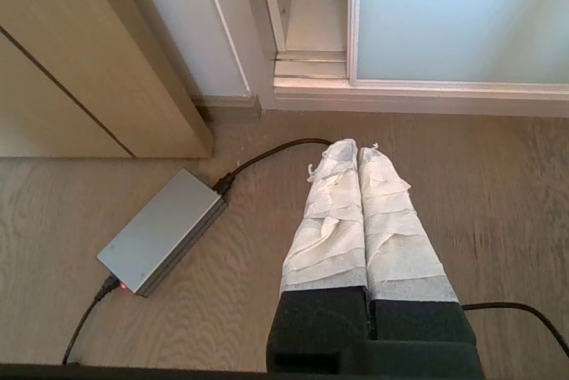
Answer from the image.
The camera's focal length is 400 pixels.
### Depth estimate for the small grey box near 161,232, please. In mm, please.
688

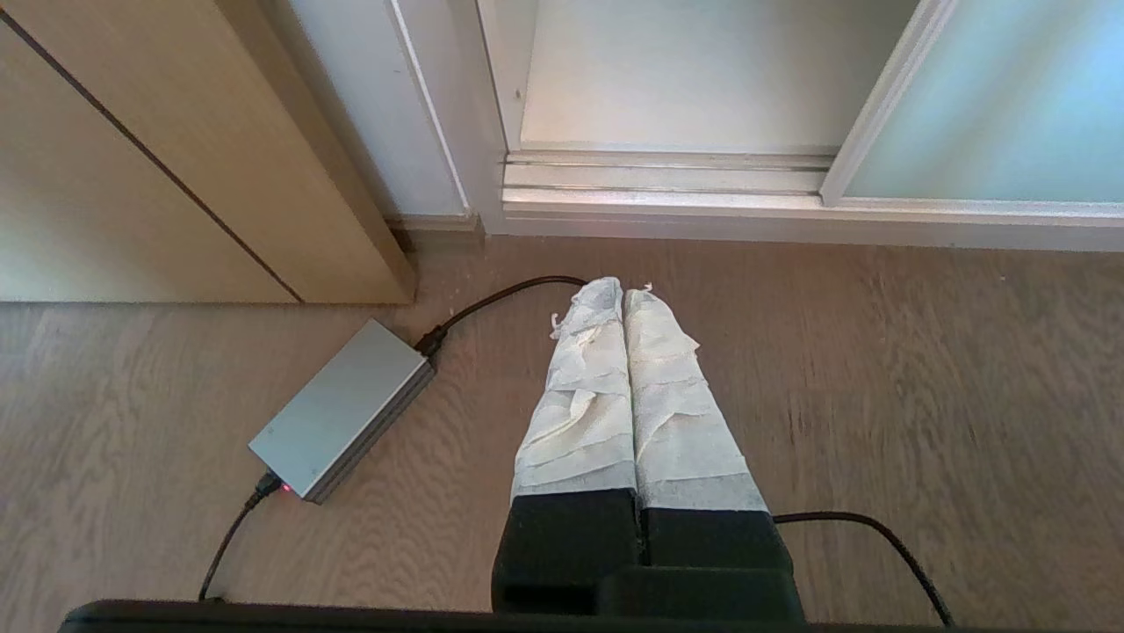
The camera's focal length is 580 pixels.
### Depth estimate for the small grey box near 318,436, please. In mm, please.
675

